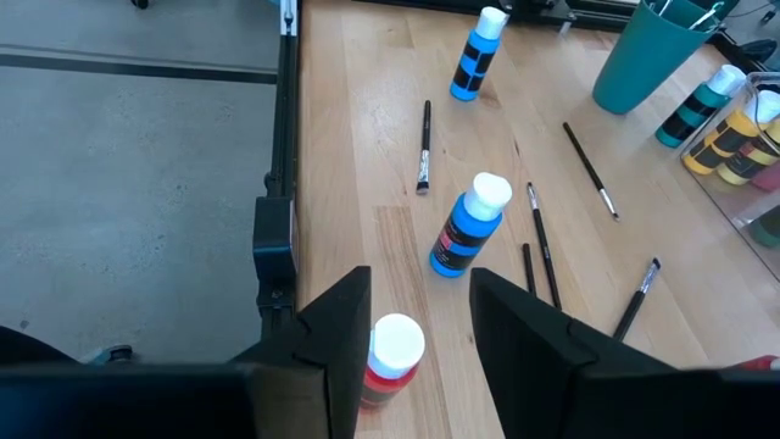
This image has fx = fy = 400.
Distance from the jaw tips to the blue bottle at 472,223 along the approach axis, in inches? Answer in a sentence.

The approach-axis offset between the TCP and the blue bottle at 472,223 is 6.3 inches.

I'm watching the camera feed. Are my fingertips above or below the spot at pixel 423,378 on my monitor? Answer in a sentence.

The fingertips appear above the spot at pixel 423,378 in the photo.

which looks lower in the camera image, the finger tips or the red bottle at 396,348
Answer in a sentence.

In the camera image, the red bottle at 396,348 appears lower than the finger tips.

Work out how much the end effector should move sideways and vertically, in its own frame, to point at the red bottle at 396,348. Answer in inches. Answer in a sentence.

To line the gripper up with the red bottle at 396,348 in its own frame, it should move 0.3 inches to the left and 2.7 inches down.

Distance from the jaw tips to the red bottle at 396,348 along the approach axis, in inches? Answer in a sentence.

The approach-axis offset between the TCP and the red bottle at 396,348 is 2.2 inches.

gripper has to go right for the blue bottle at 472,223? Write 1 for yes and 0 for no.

1

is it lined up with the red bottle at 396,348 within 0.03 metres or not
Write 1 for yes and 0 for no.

0

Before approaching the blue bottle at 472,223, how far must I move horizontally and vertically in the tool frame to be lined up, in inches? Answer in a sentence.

The alignment correction needed for the blue bottle at 472,223 in the end effector's frame is 1.8 inches to the right and 1.8 inches down.

